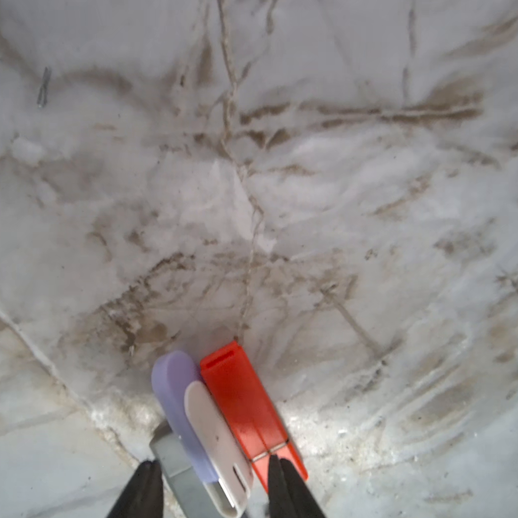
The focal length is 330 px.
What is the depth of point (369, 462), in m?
0.128
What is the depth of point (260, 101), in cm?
11.0
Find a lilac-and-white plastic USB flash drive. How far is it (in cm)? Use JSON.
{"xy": [195, 419], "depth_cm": 10.9}
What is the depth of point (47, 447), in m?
0.131
